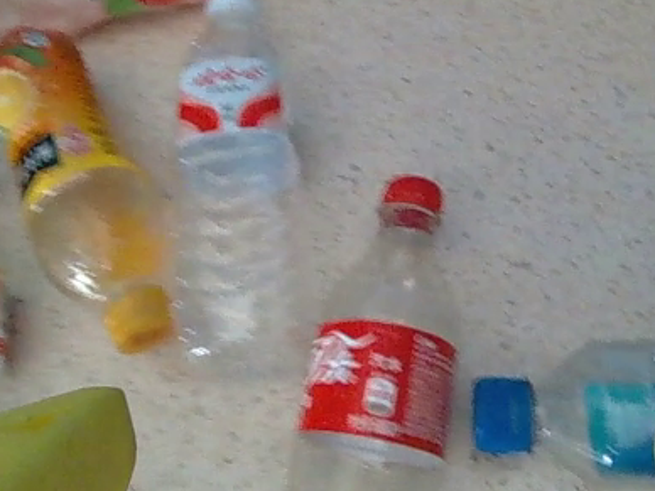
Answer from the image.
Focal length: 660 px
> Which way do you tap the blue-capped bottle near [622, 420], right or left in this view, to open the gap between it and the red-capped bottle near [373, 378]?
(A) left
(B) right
B
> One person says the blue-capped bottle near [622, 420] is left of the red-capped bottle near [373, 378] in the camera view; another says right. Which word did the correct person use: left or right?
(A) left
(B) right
B
